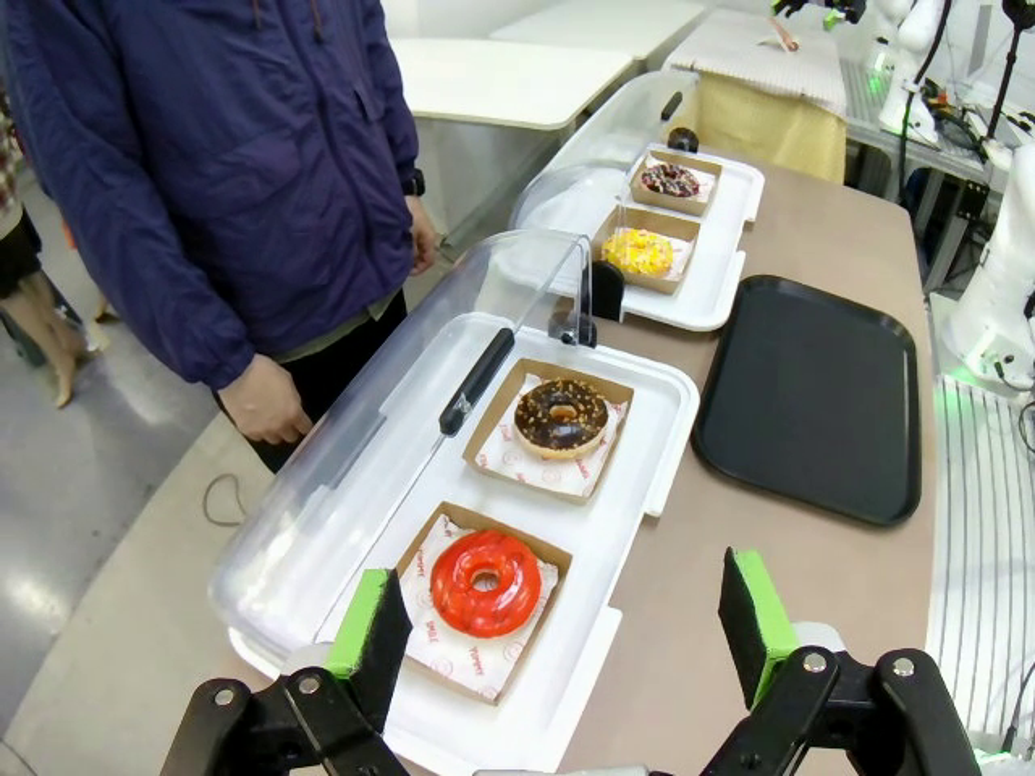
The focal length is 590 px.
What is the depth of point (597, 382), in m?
0.62
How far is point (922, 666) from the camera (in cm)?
8.1
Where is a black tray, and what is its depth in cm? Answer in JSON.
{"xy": [811, 404], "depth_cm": 61.2}
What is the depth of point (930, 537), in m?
0.49
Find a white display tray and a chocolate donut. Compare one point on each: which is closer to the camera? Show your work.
White display tray: pixel (440, 728), depth: about 40.8 cm
Chocolate donut: pixel (561, 416), depth: about 58.3 cm
Depths: 40.8 < 58.3
Closer: white display tray
